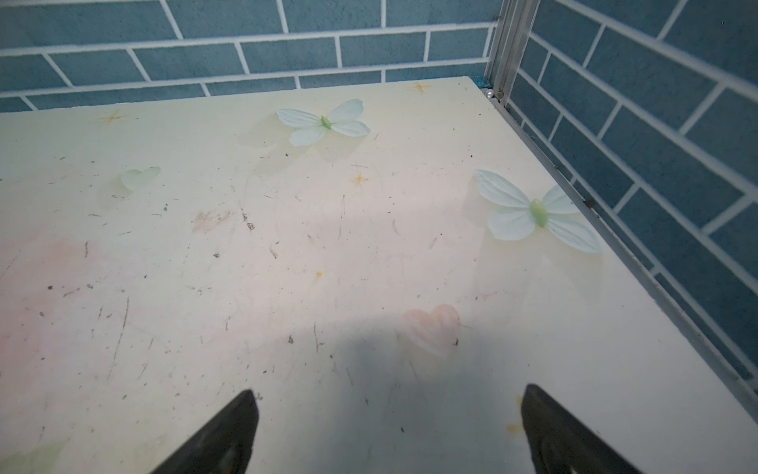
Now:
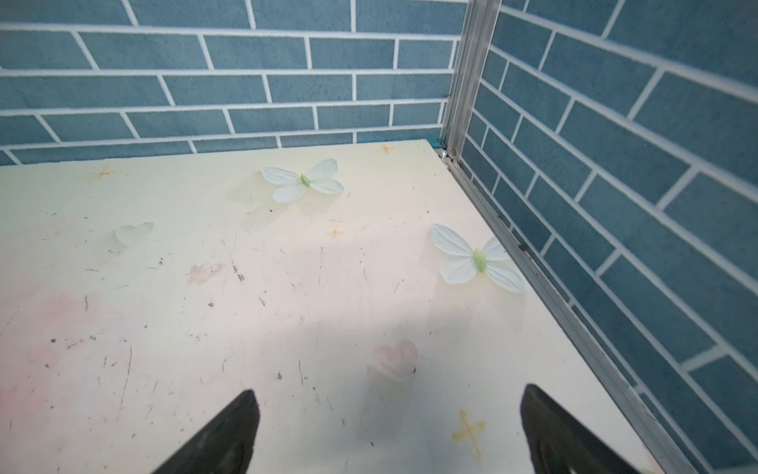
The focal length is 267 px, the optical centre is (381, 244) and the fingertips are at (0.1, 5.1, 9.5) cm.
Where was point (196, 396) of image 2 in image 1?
[194, 357]
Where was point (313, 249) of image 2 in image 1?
[334, 196]
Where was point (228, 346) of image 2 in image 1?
[234, 302]
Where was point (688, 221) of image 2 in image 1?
out of view
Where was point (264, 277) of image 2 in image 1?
[277, 227]
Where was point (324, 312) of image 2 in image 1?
[345, 268]
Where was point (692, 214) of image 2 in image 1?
out of view
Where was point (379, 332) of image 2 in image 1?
[412, 294]
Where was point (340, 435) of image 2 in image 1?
[362, 415]
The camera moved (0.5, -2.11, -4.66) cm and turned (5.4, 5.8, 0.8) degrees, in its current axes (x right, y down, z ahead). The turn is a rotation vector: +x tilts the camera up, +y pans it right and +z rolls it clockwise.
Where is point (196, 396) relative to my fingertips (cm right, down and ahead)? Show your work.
Same point in image 1: (194, 357)
Lens distortion: small
Corrected for the turn = (194, 357) rotated by (-5.4, -5.8, -0.8) degrees = (142, 403)
Disparity in x = 142 - 196 = -54 px
Pixels from centre = 142 - 381 = -239 px
Depth = (focal length · move right - pixels from centre · move ahead) / disparity = (267 · 0.5 - (-239) · (-4.66)) / (-54) = (133.5 - 1113.74) / (-54) = -980.24 / (-54) = 18.2 cm
Right of the camera ≈ -12.8 cm
Down from the camera ≈ 9.8 cm
From the fingertips = (right, down, depth) - fingertips = (-12.8, 9.8, 18.2) - (0.1, 5.1, 9.5) = (-12.9, 4.7, 8.7) cm
If I closed now, would that point be between the fingertips? no
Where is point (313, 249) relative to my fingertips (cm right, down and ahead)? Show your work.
Same point in image 1: (334, 196)
Lens distortion: small, but non-square pixels can throw off triangulation
Depth by eye ≈ 28.2 cm
Right of the camera = (x - centre x) · depth / focal length = (313 - 381) · 28.2 / 267 = -7.2 cm
Down from the camera = (y - centre y) · depth / focal length = (249 - 244) · 28.2 / 267 = 0.5 cm
From the fingertips = (right, down, depth) - fingertips = (-7.2, 0.5, 28.2) - (0.1, 5.1, 9.5) = (-7.3, -4.6, 18.7) cm
If I closed now, would that point be between the fingertips? no
